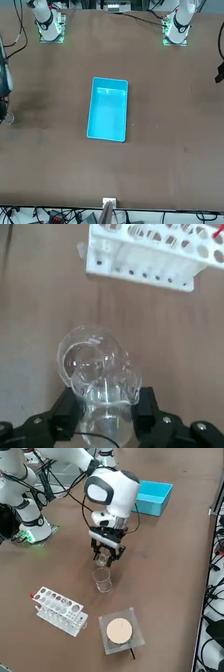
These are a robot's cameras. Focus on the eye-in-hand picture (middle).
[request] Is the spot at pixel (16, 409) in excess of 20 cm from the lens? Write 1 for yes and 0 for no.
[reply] 1
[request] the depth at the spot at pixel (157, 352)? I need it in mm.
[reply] ~329 mm.
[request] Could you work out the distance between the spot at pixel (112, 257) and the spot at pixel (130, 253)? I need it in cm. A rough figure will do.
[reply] ~4 cm.
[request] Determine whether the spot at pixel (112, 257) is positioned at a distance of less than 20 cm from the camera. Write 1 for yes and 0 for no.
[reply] 0
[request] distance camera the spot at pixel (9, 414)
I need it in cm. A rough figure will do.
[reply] ~26 cm.
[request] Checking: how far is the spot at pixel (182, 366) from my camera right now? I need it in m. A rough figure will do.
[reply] ~0.34 m.
